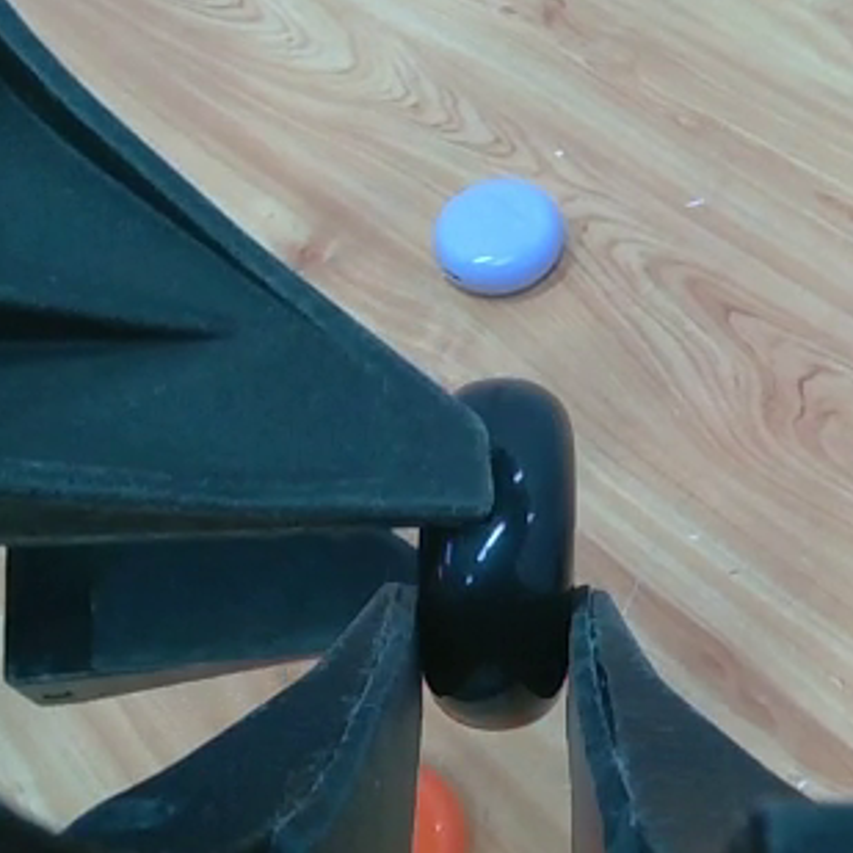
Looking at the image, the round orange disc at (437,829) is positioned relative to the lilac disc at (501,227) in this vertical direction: down.
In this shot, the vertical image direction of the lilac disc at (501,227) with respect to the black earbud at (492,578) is up.
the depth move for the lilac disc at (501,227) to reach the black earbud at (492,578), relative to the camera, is closer
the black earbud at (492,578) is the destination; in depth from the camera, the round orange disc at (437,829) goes closer
